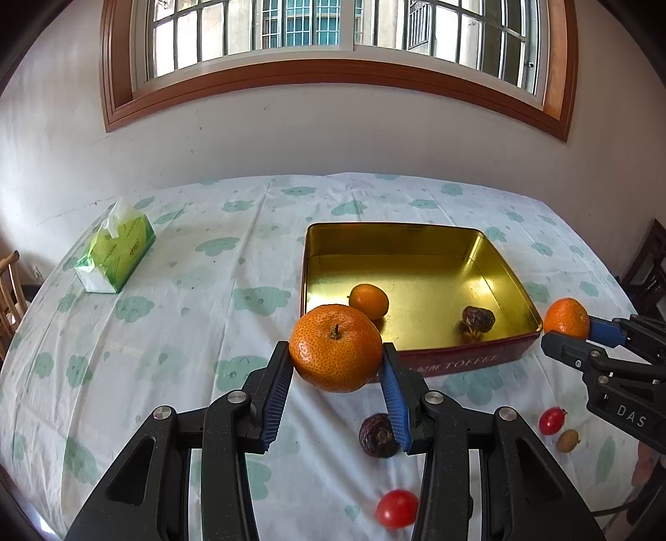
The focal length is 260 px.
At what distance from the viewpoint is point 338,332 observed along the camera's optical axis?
0.340 feet

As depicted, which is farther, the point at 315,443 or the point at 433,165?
the point at 433,165

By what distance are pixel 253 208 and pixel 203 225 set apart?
0.310 feet

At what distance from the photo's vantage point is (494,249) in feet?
0.91

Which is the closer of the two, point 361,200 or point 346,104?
point 361,200

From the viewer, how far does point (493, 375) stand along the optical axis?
209 mm

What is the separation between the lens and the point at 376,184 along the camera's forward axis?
0.51 meters

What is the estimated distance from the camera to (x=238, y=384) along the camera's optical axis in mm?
203

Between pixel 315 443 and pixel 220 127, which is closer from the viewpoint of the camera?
pixel 315 443

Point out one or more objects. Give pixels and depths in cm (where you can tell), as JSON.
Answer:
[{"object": "small orange fruit", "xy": [369, 301], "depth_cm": 24.1}, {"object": "brown longan", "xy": [567, 440]}, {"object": "green tissue pack", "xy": [115, 260], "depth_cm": 26.0}, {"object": "cloud-print tablecloth", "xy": [200, 300], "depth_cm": 27.2}, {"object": "dark wrinkled fruit", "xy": [478, 319], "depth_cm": 23.2}, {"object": "red toffee tin", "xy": [458, 364], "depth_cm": 20.1}]

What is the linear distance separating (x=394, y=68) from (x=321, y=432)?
71.4 cm

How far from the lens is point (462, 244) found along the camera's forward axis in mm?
327

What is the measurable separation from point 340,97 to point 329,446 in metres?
0.69

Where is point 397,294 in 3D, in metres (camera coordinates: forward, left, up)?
(0.288, -0.071, -0.014)

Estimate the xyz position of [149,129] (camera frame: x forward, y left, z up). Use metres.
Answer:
(0.510, 0.557, 0.457)

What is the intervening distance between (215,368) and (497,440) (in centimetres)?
22.8

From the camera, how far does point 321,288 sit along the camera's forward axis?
11.49 inches

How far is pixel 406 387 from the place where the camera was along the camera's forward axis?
0.273 feet
